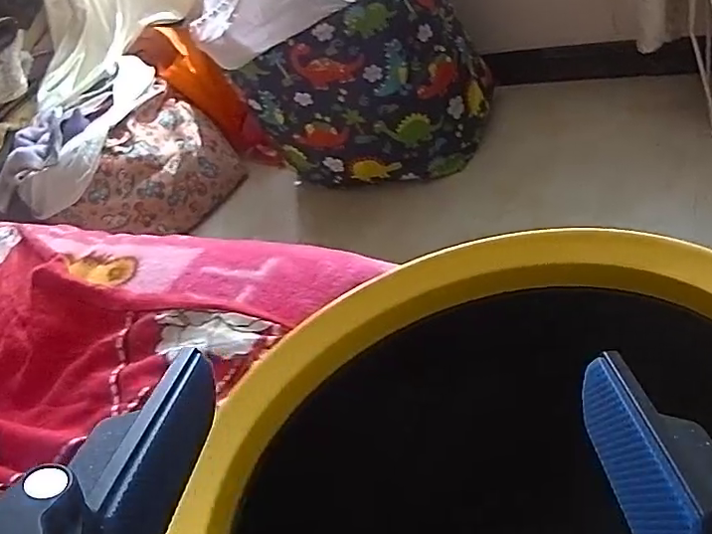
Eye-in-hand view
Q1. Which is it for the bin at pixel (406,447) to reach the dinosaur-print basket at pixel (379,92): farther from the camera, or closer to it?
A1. farther

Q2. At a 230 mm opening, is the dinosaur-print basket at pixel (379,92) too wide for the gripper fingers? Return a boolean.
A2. true

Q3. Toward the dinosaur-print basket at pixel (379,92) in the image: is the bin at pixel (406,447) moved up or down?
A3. up

